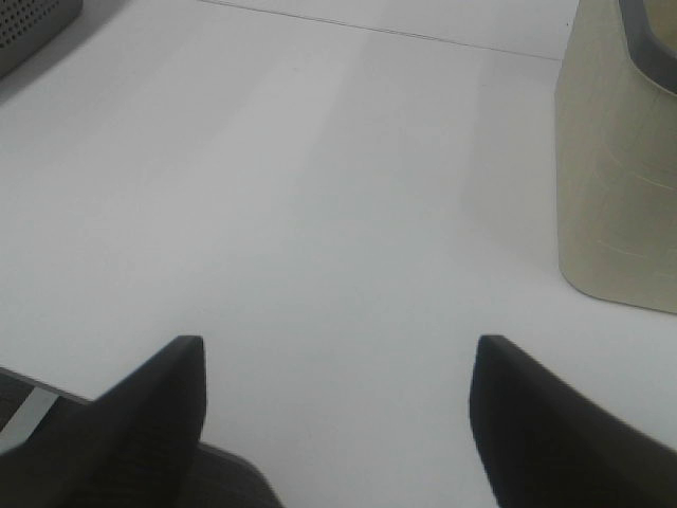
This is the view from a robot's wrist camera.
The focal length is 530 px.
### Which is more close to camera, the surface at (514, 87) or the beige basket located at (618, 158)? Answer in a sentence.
That would be the beige basket located at (618, 158).

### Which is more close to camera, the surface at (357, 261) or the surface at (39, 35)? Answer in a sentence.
That would be the surface at (357, 261).

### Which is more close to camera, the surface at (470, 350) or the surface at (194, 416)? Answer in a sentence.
That would be the surface at (194, 416).

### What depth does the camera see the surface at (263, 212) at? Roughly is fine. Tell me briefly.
488 mm, roughly.

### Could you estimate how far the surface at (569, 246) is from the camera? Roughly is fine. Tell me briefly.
Estimated at 427 mm.

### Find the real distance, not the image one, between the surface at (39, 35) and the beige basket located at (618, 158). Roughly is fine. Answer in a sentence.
I get 641 mm.

